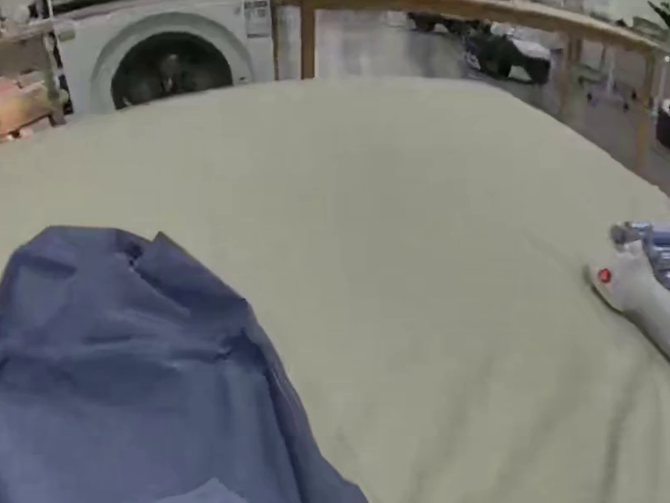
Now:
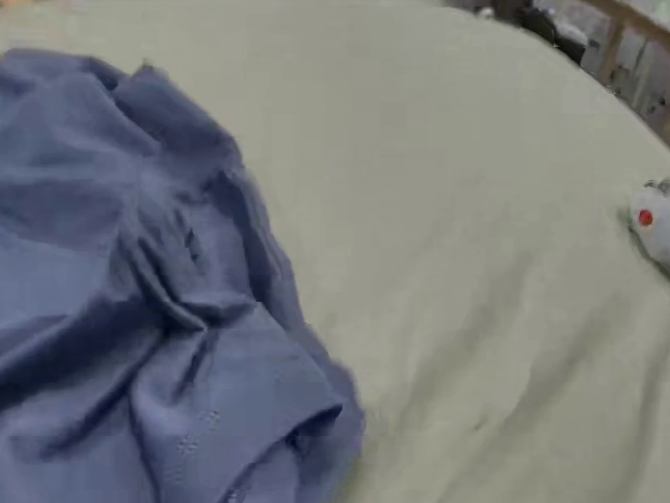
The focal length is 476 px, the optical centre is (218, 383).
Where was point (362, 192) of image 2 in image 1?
[354, 316]
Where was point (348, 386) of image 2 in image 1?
[358, 497]
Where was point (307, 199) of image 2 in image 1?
[311, 333]
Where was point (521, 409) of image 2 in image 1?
[499, 482]
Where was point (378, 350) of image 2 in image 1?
[380, 458]
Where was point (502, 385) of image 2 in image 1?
[482, 465]
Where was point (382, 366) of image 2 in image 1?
[384, 470]
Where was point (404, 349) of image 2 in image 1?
[400, 452]
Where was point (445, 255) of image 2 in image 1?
[428, 361]
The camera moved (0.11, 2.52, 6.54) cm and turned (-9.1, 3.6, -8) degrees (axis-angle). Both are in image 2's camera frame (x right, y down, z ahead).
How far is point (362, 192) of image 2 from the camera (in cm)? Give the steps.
Same point in image 1: (354, 316)
Lens distortion: too large to triangulate
Depth ≈ 25.7 cm
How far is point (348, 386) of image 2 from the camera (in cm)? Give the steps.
Same point in image 1: (358, 497)
Lens distortion: too large to triangulate
Depth ≈ 18.1 cm
